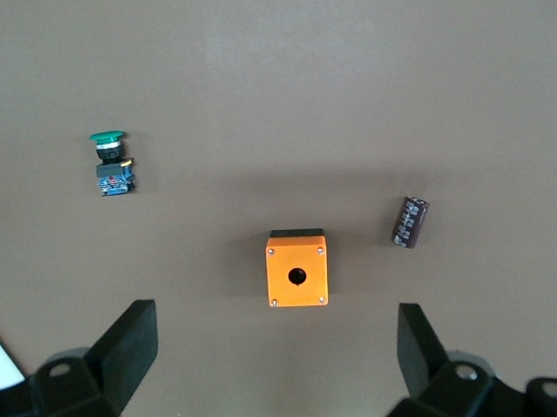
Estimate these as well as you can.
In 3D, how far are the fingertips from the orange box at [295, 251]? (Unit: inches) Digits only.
13.2
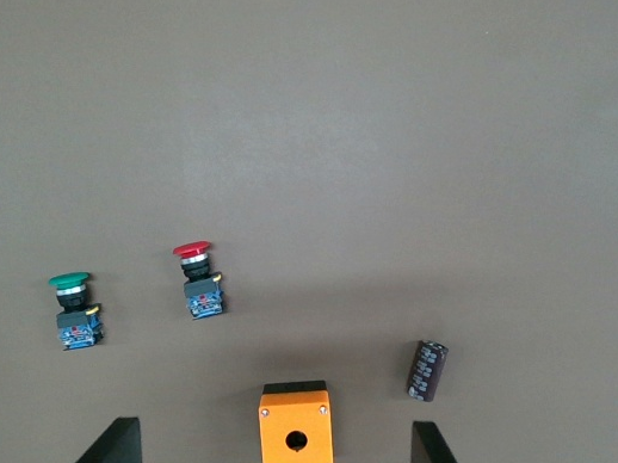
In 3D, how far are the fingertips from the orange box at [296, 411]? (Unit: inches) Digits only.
12.5
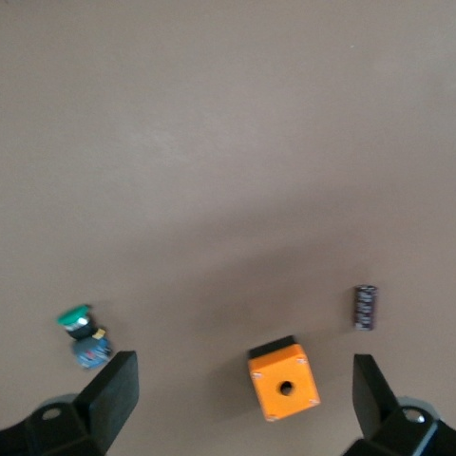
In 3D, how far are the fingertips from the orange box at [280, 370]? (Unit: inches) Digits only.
13.6
